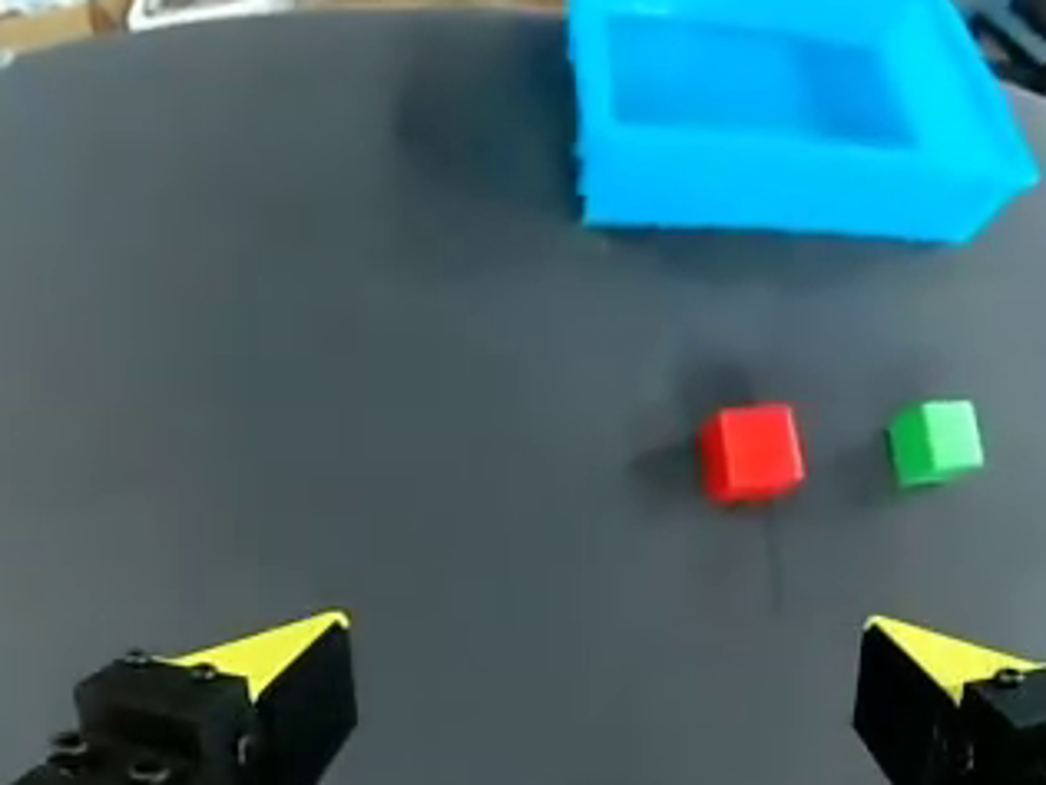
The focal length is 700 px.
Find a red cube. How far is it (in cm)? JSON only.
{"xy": [749, 445], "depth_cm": 26.4}
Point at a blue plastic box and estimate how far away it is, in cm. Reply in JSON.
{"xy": [769, 81], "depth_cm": 37.8}
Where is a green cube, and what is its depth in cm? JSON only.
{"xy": [931, 435], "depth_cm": 27.9}
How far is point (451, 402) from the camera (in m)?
0.279
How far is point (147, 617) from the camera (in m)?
0.219
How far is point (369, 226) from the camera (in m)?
0.303
